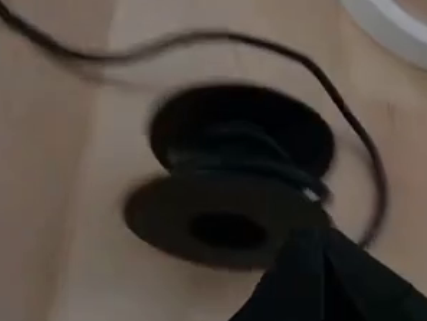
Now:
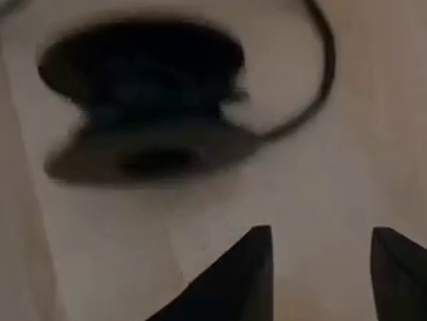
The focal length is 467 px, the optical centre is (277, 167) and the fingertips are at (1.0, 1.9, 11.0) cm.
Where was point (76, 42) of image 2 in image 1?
[203, 94]
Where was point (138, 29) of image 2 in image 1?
[266, 100]
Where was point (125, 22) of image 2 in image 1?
[259, 90]
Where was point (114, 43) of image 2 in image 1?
[232, 109]
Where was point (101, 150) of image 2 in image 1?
[189, 193]
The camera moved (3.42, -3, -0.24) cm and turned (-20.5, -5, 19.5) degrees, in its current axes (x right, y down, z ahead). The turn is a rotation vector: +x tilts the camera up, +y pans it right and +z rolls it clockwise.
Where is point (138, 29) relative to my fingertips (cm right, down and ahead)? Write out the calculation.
Same point in image 1: (266, 100)
Lens distortion: small
Without the rotation = (266, 100) rotated by (20.5, 5, -19.5) degrees = (252, -83)
Shift in x = 252 − 138 = 114 px
Pixels from centre = 252 − 277 = -25 px
Depth = (focal length × move right − pixels from centre × move ahead) / shift = (467 × 3.42 − (-25) × (-0.24)) / 114 = (1597.14 − 6) / 114 = 1591.14 / 114 = 14.0 cm
Right of the camera = (x − centre x) × depth / focal length = (138 − 277) × 14.0 / 467 = -4.2 cm
Down from the camera = (y − centre y) × depth / focal length = (29 − 167) × 14.0 / 467 = -4.1 cm
From the fingertips = (right, down, depth) − fingertips = (-4.2, -4.1, 14.0) − (1.0, 1.9, 11.0) = (-5.2, -6.0, 3.0) cm
If I closed now, would that point be between the fingertips? no
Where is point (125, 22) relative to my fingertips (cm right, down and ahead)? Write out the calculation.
Same point in image 1: (259, 90)
Lens distortion: small
Without the rotation = (259, 90) rotated by (20.5, 5, -19.5) degrees = (241, -92)
Shift in x = 241 − 125 = 116 px
Pixels from centre = 241 − 277 = -36 px
Depth = (focal length × move right − pixels from centre × move ahead) / shift = (467 × 3.42 − (-36) × (-0.24)) / 116 = (1597.14 − 8.64) / 116 = 1588.5 / 116 = 13.7 cm
Right of the camera = (x − centre x) × depth / focal length = (125 − 277) × 13.7 / 467 = -4.5 cm
Down from the camera = (y − centre y) × depth / focal length = (22 − 167) × 13.7 / 467 = -4.3 cm
From the fingertips = (right, down, depth) − fingertips = (-4.5, -4.3, 13.7) − (1.0, 1.9, 11.0) = (-5.5, -6.2, 2.7) cm
If I closed now, would that point be between the fingertips? no
